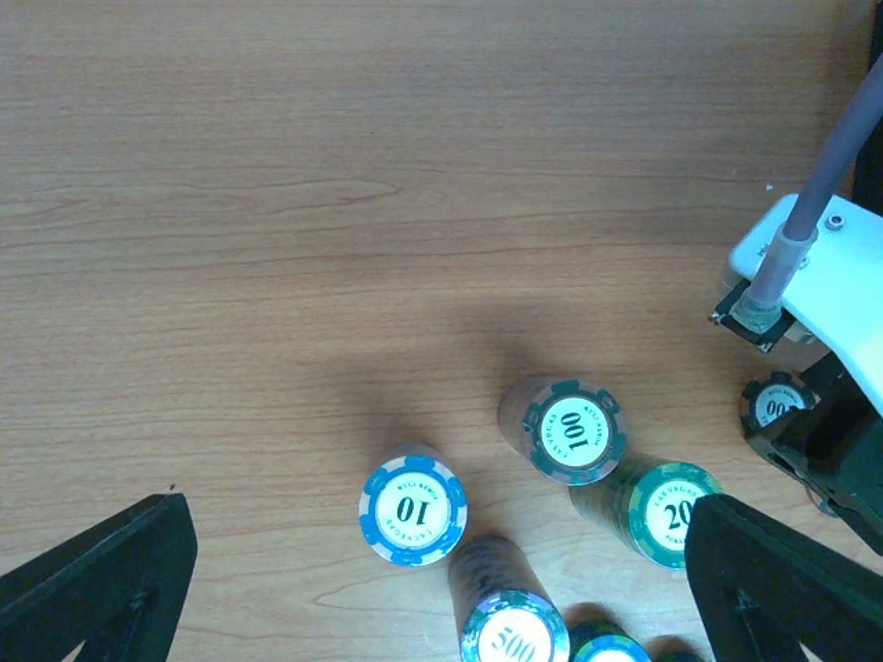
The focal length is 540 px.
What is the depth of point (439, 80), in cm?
28.7
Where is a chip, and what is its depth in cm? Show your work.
Position in the image: (411, 504)
Edge pixels: (374, 549), (452, 471)
Size in the image = sqrt((452 - 374)**2 + (549 - 471)**2) = 110 px
Physical size ~ 4.0 cm
Distance from the camera = focal length * physical size / size in the image = 540 * 4.0 / 110 = 19.6 cm
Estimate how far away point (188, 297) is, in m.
0.270
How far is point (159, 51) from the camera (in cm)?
28.3
